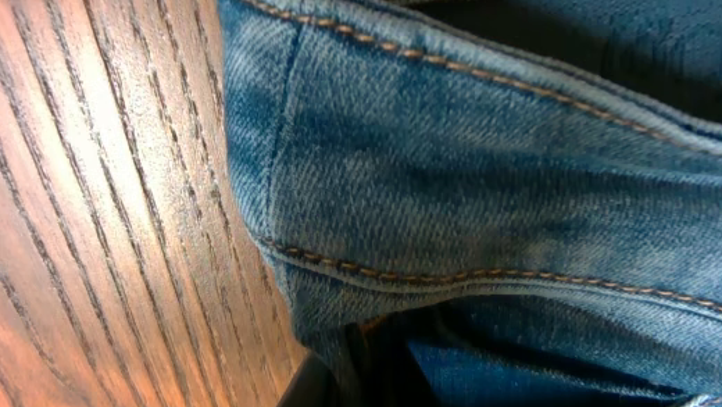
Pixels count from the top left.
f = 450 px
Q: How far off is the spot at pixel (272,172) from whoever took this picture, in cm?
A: roughly 7.4 cm
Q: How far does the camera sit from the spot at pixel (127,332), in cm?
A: roughly 10.1 cm
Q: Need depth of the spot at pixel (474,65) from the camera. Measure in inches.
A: roughly 2.6 in
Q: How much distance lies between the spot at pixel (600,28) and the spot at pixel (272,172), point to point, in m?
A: roughly 0.059 m
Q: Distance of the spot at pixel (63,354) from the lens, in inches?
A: roughly 4.1 in
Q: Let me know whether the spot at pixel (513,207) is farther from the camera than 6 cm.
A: yep
